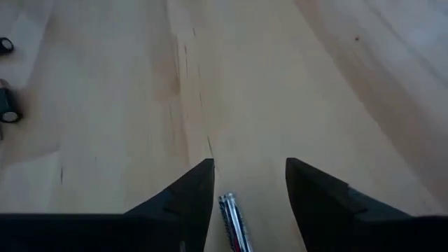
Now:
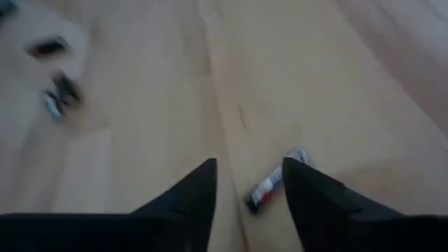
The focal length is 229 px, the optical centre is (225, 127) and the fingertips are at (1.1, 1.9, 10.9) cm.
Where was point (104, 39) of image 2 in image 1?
[62, 37]
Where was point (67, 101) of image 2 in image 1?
[7, 119]
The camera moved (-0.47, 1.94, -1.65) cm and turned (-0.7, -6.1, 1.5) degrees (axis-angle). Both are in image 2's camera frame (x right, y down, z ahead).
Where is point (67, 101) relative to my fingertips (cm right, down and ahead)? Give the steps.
In image 1: (7, 119)
Lens distortion: small
Without the rotation = (7, 119) rotated by (0.7, 6.1, -1.5) degrees = (49, 122)
Disparity in y = 122 − 101 = 21 px
Pixels from centre = 122 − 127 = -5 px
Depth = (focal length × move down − pixels from centre × move ahead) / disparity = (229 × 1.94 − (-5) × (-1.65)) / 21 = (444.26 − 8.25) / 21 = 436.01 / 21 = 20.8 cm
Right of the camera ≈ -14.6 cm
Down from the camera ≈ -2.4 cm
From the fingertips = (right, down, depth) − fingertips = (-14.6, -2.4, 20.8) − (1.1, 1.9, 10.9) = (-15.7, -4.3, 9.9) cm
Between the fingers? no
